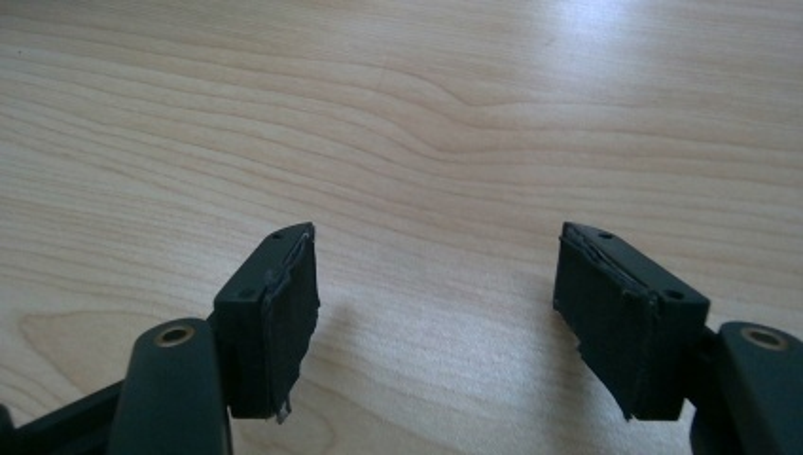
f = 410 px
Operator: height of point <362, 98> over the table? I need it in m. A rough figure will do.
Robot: 0.00 m.
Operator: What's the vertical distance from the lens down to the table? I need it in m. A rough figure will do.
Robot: 0.11 m.
